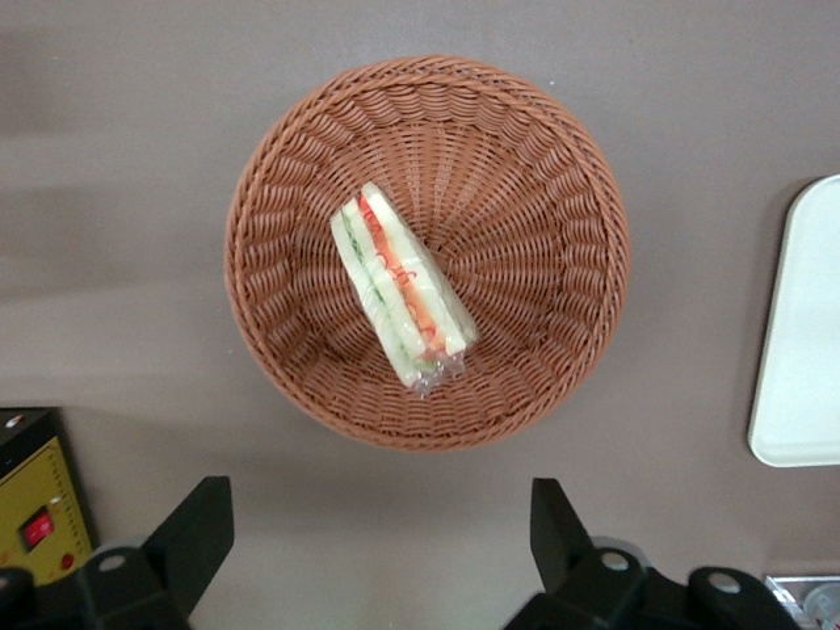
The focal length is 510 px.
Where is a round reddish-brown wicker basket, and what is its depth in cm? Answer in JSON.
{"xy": [551, 198], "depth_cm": 38.7}
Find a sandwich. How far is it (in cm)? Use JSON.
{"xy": [400, 297], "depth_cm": 32.6}
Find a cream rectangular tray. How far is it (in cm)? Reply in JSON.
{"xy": [802, 341], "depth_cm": 44.1}
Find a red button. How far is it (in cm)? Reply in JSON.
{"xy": [41, 519], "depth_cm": 44.1}
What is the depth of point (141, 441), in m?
0.482
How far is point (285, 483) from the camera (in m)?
0.497
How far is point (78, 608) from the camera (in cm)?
9.3
